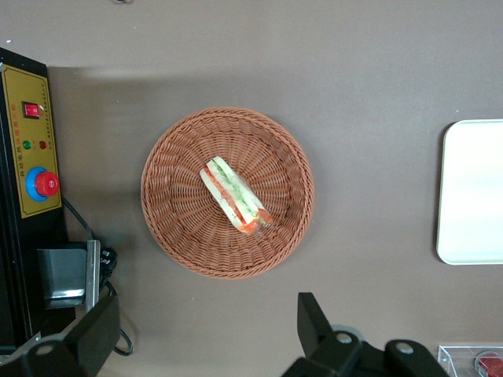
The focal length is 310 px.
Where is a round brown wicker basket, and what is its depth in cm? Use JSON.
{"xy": [174, 228], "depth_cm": 55.5}
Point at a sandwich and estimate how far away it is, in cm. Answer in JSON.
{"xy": [233, 196], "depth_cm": 46.1}
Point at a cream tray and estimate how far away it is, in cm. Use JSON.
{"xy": [471, 196], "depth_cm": 55.4}
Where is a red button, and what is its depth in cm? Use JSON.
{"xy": [49, 184], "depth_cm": 50.2}
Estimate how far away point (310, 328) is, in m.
0.119
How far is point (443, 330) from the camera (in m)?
0.600
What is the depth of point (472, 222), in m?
0.561
